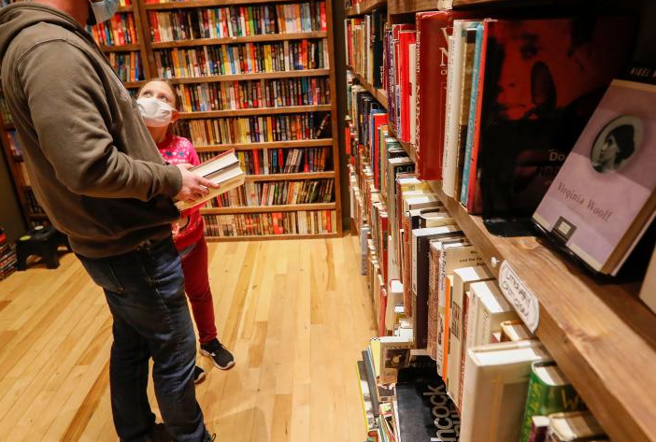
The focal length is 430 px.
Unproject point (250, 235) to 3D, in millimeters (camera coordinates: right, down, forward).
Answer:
(-611, 115, 3528)

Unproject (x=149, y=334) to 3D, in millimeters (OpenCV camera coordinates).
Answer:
(-545, 346, 1382)

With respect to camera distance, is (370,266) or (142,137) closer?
(142,137)

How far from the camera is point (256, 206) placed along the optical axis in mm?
3457

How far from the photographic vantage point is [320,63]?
3.16 metres

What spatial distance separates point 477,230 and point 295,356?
1.74 m

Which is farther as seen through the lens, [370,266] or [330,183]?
[330,183]

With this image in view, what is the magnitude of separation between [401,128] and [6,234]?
11.1 ft

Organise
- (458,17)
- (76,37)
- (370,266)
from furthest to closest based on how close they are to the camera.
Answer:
(370,266), (76,37), (458,17)

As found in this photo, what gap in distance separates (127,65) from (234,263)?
1.64m

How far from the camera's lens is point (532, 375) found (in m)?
0.47

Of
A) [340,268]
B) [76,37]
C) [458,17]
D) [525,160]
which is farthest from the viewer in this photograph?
[340,268]

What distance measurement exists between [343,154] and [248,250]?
106 centimetres

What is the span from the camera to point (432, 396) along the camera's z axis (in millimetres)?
1088

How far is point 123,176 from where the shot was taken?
1076 millimetres

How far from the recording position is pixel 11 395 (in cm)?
206

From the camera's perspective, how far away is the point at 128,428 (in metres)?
1.65

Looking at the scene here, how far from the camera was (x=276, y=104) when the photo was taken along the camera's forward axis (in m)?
3.28

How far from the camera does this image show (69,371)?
7.18 ft

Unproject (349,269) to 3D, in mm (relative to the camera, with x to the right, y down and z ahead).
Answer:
(153, 323, 2937)

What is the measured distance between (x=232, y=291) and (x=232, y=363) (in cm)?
71

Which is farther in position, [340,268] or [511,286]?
[340,268]

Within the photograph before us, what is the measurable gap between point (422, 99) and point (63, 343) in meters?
2.40
